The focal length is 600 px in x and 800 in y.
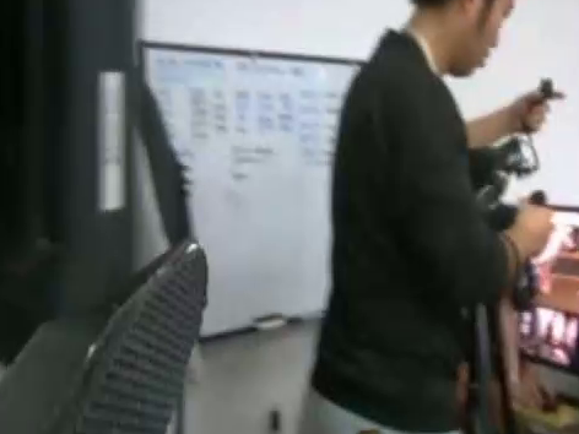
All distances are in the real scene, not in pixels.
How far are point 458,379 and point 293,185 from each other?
1598 mm

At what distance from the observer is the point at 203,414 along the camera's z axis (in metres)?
2.749

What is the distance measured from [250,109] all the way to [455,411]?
1.654 m

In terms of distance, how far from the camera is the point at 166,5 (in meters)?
2.613

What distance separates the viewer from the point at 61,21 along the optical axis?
1.524 ft

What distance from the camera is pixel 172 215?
1585mm

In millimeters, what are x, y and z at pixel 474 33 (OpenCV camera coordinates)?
(368, -273, 1138)

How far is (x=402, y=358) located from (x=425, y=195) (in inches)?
9.59

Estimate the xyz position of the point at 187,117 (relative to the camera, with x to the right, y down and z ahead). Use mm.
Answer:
(-393, -299, 2488)

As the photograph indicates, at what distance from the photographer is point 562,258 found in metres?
1.617

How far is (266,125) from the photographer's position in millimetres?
2620

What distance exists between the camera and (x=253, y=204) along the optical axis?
8.596 ft

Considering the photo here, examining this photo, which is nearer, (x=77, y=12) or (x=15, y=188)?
(x=77, y=12)

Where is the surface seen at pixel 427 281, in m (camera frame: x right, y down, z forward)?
(0.252, 0.089, 1.061)

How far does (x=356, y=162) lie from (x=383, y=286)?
18.1cm

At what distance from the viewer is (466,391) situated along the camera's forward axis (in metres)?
1.205

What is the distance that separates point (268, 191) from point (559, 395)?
1.407 meters

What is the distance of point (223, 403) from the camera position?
2.787 meters

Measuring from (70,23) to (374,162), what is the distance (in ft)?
2.311
